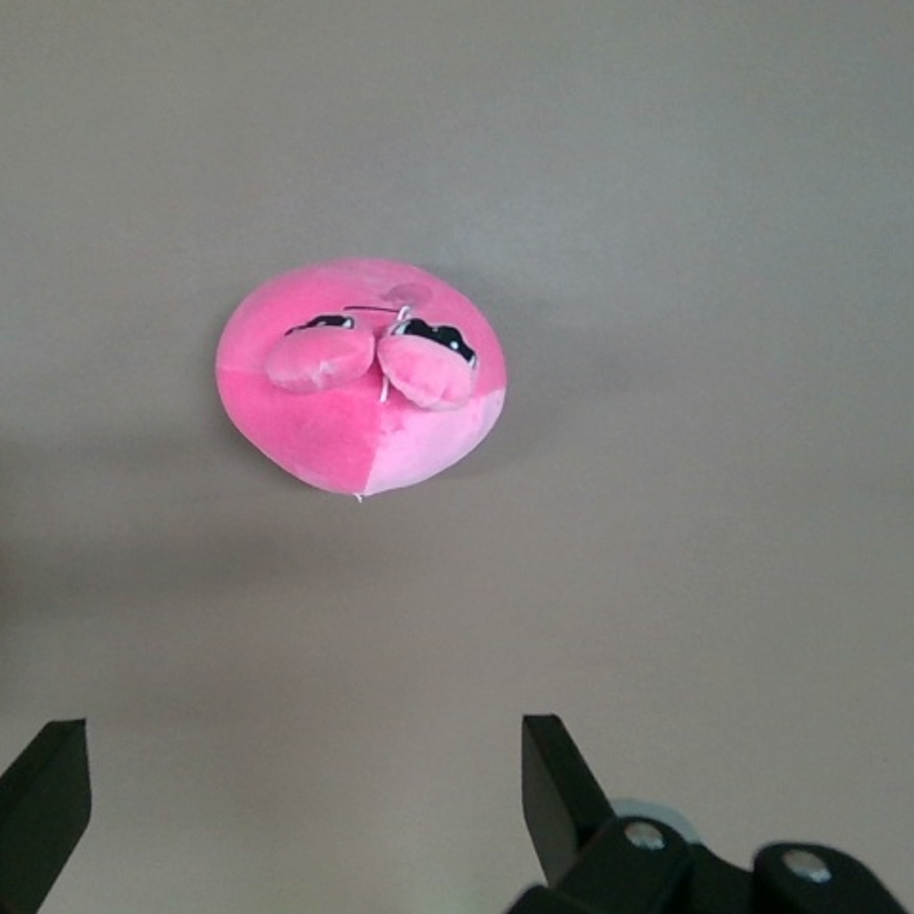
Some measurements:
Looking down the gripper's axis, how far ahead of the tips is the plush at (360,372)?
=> It's 23.3 cm.
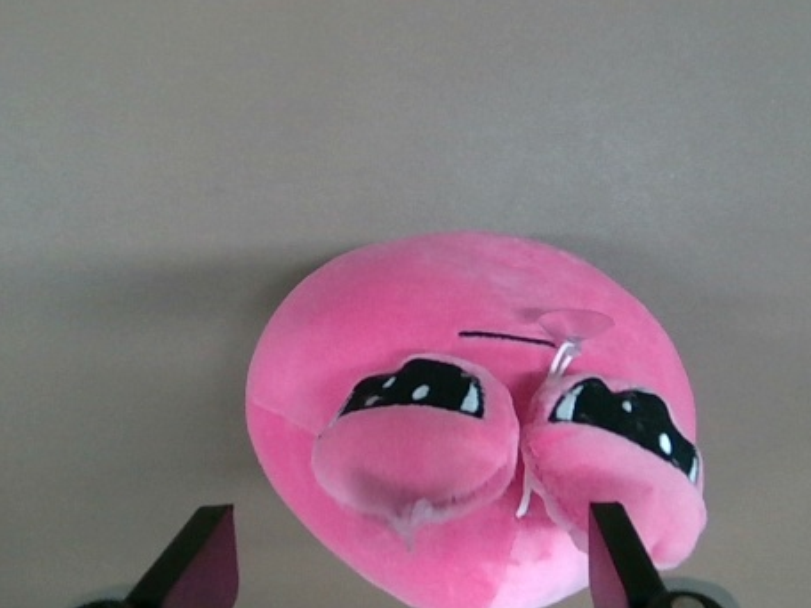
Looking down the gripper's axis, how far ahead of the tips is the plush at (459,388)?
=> It's 3.5 cm.
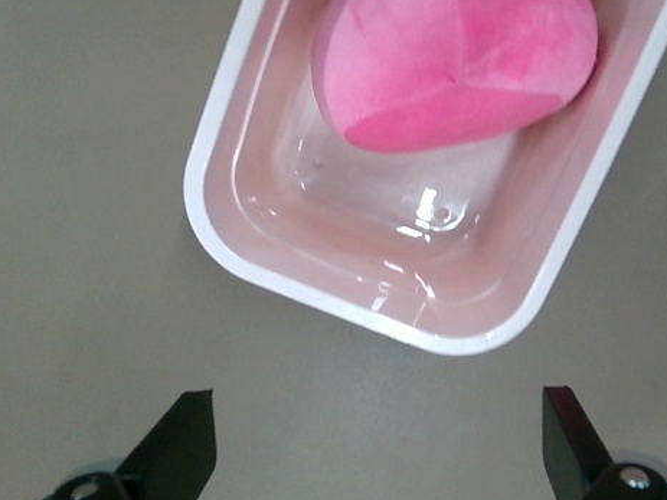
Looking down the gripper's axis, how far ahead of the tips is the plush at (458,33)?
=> It's 18.4 cm.
